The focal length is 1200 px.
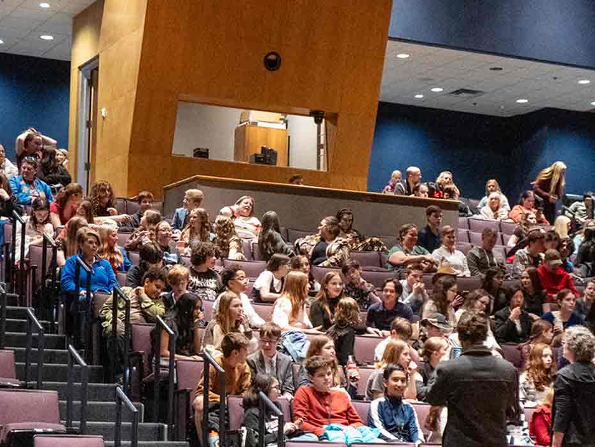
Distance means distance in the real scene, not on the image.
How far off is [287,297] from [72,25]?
900 centimetres

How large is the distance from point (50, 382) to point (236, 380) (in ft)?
4.84

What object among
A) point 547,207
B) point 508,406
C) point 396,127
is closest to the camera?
point 508,406

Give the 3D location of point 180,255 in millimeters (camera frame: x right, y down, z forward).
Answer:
(-1036, 285, 10611)

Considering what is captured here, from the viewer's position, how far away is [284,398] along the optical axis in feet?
25.6

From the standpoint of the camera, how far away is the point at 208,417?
7.54 metres

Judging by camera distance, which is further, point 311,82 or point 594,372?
point 311,82

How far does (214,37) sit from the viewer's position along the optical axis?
1477cm

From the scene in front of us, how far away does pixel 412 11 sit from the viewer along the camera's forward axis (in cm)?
1725

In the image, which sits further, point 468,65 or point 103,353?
point 468,65

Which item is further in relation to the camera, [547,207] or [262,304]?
[547,207]

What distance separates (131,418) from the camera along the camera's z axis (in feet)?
22.0

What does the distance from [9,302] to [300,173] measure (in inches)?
247

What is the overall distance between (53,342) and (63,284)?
17.3 inches

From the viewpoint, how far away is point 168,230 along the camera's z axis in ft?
33.5

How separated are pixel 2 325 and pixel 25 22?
9.28 m

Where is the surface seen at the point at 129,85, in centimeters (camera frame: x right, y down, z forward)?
(-205, -169, 1460)

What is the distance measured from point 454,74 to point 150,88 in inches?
255

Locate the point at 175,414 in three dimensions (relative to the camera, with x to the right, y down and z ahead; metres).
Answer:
(-0.81, 1.27, 7.95)

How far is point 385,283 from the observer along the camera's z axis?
33.4 ft

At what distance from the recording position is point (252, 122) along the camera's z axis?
16.9 m

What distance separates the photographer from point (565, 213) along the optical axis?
663 inches

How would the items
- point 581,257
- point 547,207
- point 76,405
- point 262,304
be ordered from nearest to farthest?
point 76,405 → point 262,304 → point 581,257 → point 547,207
